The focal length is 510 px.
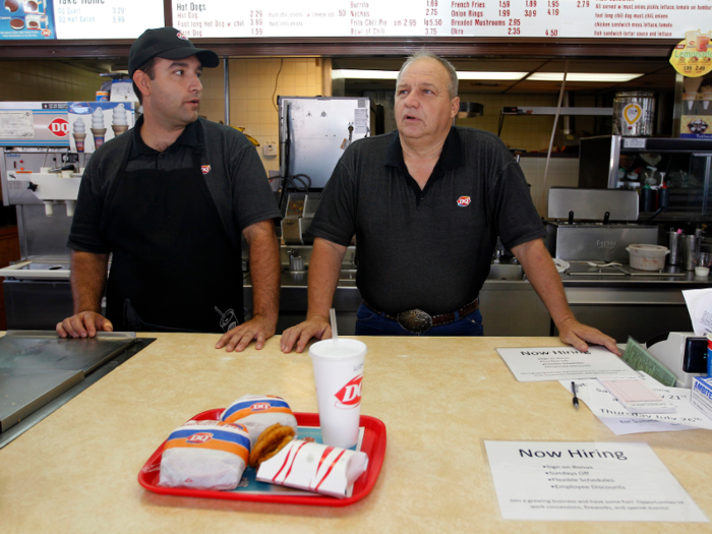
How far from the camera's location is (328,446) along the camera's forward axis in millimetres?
809

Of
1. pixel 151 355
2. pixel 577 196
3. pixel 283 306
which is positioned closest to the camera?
pixel 151 355

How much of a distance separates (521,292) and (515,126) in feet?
21.1

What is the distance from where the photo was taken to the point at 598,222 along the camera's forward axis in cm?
350

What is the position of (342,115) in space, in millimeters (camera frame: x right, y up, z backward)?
(-90, 989, -3342)

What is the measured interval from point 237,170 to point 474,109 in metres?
3.70

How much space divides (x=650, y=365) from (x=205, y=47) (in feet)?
9.47

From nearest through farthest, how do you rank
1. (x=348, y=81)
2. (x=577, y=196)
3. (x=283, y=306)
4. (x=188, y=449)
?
(x=188, y=449) < (x=283, y=306) < (x=577, y=196) < (x=348, y=81)

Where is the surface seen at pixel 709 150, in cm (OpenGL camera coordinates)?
(237, 78, -343)

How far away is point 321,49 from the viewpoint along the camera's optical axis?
2961 mm

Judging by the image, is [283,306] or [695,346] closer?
[695,346]

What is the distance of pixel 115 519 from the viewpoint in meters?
0.73

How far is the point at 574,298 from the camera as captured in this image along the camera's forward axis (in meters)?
2.96

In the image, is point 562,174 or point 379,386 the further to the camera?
point 562,174

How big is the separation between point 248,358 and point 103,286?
0.92 meters

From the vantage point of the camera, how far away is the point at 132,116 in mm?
2680

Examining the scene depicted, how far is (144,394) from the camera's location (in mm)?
1133

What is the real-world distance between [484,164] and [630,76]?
5797mm

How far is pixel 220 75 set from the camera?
4.62 m

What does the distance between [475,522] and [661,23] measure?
3208mm

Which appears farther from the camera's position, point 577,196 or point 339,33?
point 577,196

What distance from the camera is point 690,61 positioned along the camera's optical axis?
9.84 feet

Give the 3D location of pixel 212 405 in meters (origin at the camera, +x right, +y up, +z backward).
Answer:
(-0.30, -0.29, -1.08)
